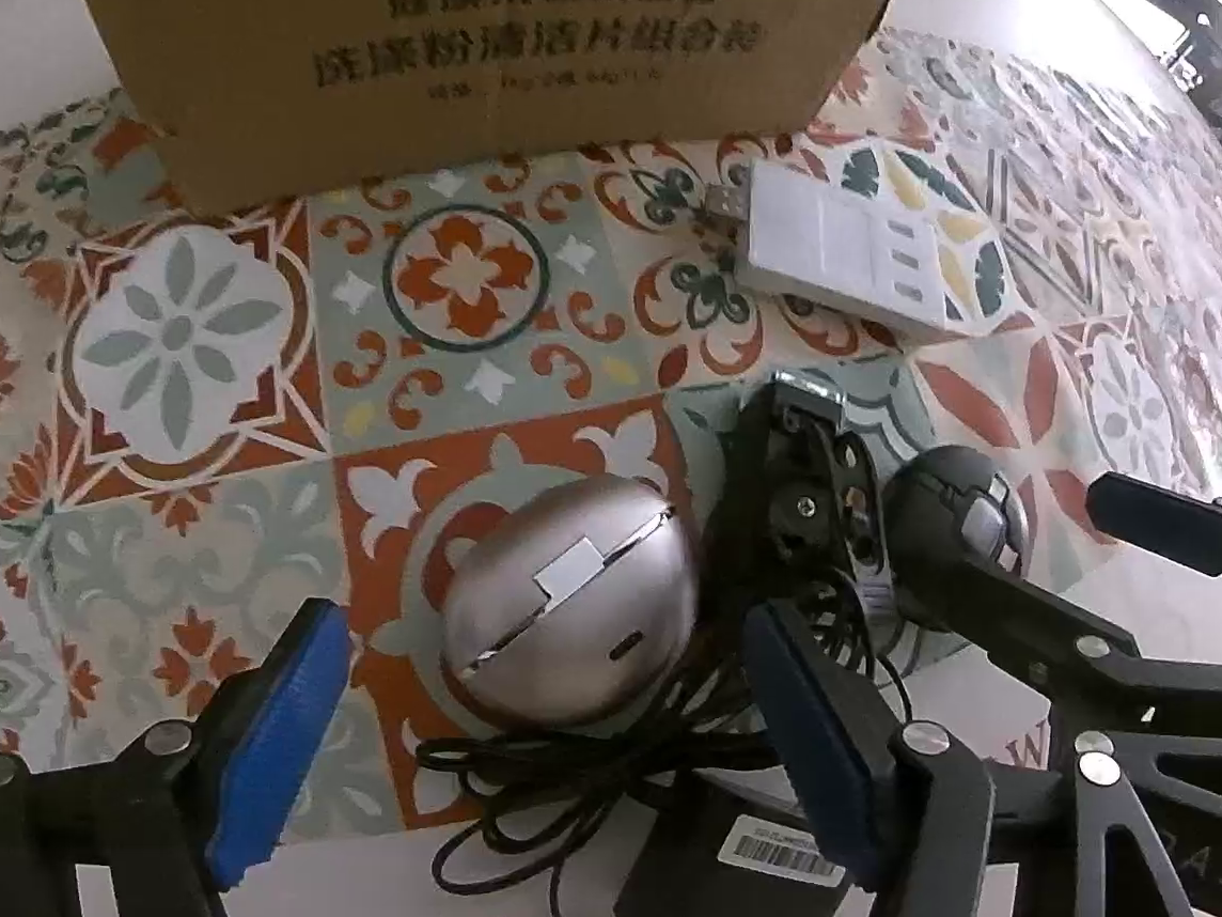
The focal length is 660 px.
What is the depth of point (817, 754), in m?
0.078
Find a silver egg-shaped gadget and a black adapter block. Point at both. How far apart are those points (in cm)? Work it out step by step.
Silver egg-shaped gadget: at (570, 600), depth ~ 13.6 cm
Black adapter block: at (725, 888), depth ~ 11.4 cm
Offset in the image plane ~ 7.2 cm
Depth offset = 13.6 - 11.4 = 2.2 cm
Distance = sqrt(offset in the image plane**2 + depth offset**2) = sqrt(7.2**2 + 2.2**2) = 7.5 cm
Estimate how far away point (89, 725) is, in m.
0.139
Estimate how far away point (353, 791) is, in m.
0.143
